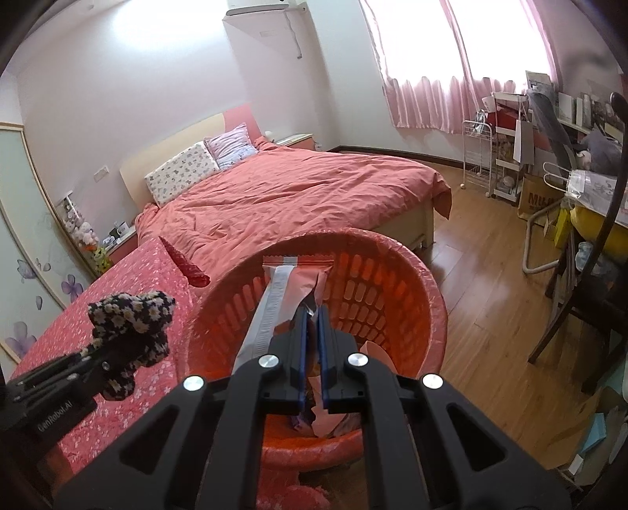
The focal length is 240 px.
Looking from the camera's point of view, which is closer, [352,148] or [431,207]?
[431,207]

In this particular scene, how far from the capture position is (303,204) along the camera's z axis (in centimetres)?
94.2

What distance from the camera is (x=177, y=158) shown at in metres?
1.86

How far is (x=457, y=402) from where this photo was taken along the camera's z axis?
0.05 metres

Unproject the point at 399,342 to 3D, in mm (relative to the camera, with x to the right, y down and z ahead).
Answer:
(119, 118, 301)

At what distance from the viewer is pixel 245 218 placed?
104.1 centimetres

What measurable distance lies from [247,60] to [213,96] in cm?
59.8

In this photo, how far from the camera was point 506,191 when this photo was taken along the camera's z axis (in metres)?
1.33

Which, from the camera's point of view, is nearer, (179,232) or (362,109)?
(179,232)

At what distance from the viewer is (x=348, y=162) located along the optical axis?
123.8 cm

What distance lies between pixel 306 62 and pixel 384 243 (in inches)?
126.25

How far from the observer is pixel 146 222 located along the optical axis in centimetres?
161.0

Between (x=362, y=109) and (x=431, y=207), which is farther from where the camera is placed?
(x=362, y=109)

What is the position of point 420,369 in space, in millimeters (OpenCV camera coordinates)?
(79, 83, 151)

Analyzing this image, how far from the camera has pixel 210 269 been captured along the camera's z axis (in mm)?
768

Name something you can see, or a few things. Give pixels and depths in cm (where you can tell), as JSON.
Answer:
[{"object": "dark chair", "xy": [589, 294]}, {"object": "basket", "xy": [392, 294], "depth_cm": 28.9}, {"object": "white wire rack", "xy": [478, 157]}]

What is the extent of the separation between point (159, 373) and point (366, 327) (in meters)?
0.32

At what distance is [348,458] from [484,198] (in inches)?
76.78
